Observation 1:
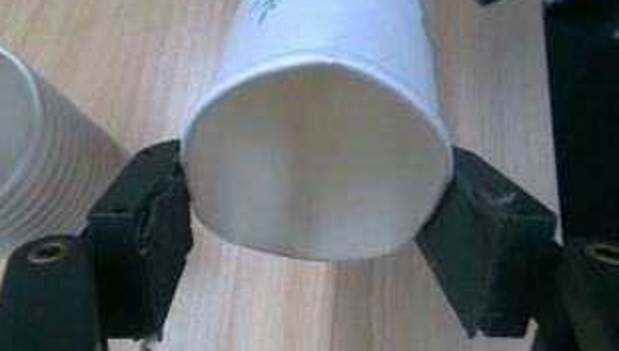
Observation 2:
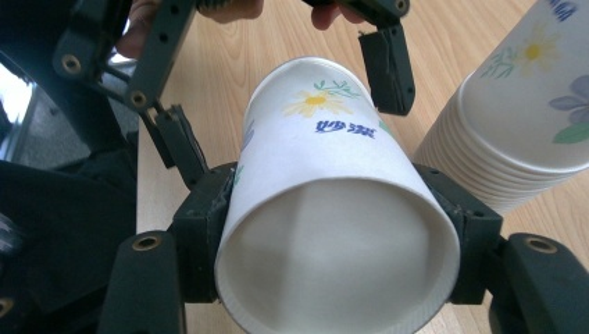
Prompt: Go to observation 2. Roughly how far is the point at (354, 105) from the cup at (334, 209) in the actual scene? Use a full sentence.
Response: As the crow flies, the point at (354, 105) to the cup at (334, 209) is 3.3 centimetres.

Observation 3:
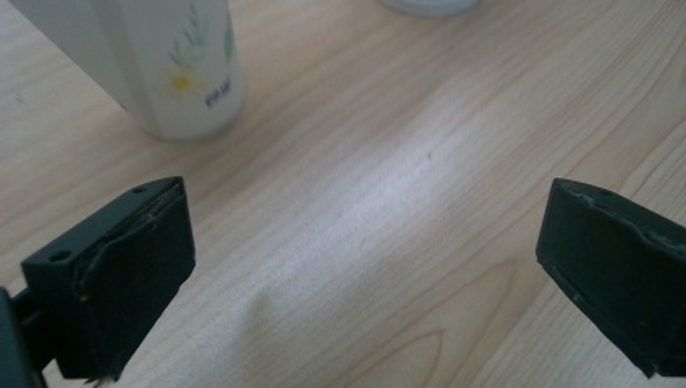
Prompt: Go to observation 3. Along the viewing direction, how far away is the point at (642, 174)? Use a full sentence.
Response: From the look of it, the point at (642, 174) is 15.0 centimetres from the camera.

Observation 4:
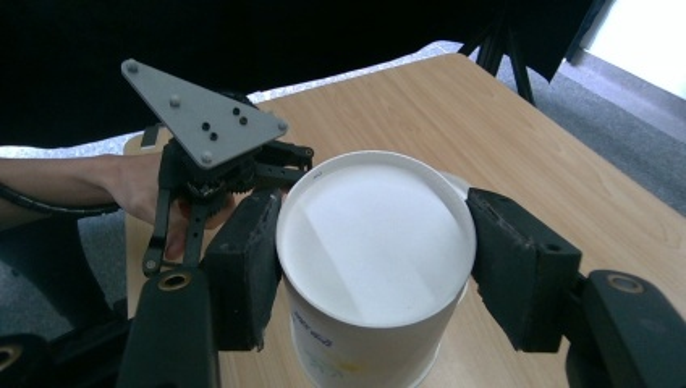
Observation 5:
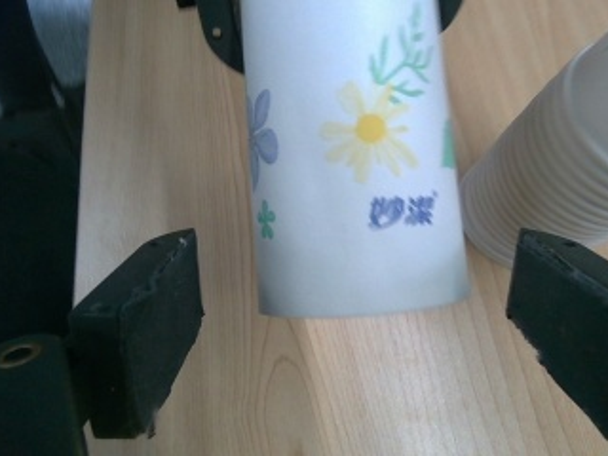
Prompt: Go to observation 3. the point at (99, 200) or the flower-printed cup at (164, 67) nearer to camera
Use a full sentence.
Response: For the point at (99, 200) versus the flower-printed cup at (164, 67), closer to the camera is the flower-printed cup at (164, 67).

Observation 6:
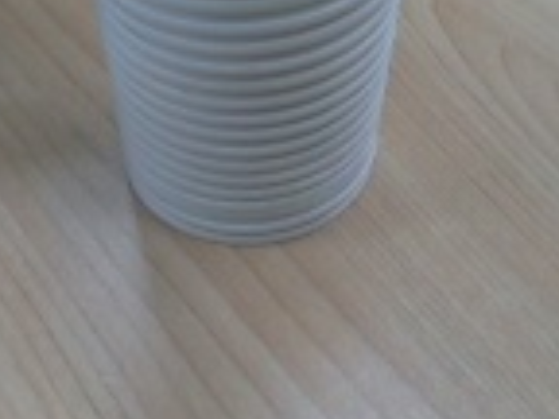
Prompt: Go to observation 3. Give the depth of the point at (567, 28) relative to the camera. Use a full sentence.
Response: The z-distance from the camera to the point at (567, 28) is 19.7 centimetres.

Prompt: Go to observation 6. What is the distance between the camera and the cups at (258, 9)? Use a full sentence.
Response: Looking through the camera, the cups at (258, 9) are about 16.8 centimetres away.

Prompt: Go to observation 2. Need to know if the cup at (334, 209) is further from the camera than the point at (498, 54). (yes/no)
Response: no

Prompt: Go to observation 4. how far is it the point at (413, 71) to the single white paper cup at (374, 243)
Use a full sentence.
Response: The straight-line distance between the point at (413, 71) and the single white paper cup at (374, 243) is 59.2 centimetres.

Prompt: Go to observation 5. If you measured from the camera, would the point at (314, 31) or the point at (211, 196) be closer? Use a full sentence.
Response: Of the two, the point at (314, 31) and the point at (211, 196), the one nearest the camera is the point at (314, 31).

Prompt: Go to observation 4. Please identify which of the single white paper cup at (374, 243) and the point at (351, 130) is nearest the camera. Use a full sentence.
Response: Of the single white paper cup at (374, 243) and the point at (351, 130), the one in front from the camera's view is the single white paper cup at (374, 243).

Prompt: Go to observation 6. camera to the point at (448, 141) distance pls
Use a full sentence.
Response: The point at (448, 141) sits 25.6 centimetres from the camera.

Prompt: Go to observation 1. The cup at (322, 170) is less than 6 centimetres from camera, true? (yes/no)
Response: no

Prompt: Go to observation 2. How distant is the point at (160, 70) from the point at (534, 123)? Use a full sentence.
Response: In the real scene, the point at (534, 123) and the point at (160, 70) are separated by 15.2 centimetres, point to point.

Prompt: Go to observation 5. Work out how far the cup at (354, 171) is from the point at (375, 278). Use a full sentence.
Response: The straight-line distance between the cup at (354, 171) and the point at (375, 278) is 2.2 centimetres.

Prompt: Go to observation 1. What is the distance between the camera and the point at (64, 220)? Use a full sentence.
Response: The point at (64, 220) has a depth from the camera of 16.1 centimetres.

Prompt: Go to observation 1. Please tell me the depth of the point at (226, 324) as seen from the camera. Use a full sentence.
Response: The point at (226, 324) appears at a camera distance of 20.9 centimetres.

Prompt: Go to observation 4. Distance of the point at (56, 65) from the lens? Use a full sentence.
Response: The point at (56, 65) is at a depth of 102.6 centimetres.

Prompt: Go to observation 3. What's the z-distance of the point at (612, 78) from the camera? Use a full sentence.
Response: The distance between the lens and the point at (612, 78) is 17.8 centimetres.

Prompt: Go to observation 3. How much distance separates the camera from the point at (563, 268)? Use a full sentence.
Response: Relative to the camera, the point at (563, 268) sits at a depth of 8.3 centimetres.

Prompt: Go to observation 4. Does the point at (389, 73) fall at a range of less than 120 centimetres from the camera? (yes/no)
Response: yes

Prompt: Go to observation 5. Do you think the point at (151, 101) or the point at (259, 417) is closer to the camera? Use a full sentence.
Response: Of the point at (151, 101) and the point at (259, 417), the shallower in depth is the point at (259, 417).

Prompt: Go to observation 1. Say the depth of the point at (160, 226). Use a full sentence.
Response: The picture puts the point at (160, 226) at a depth of 8.2 centimetres.

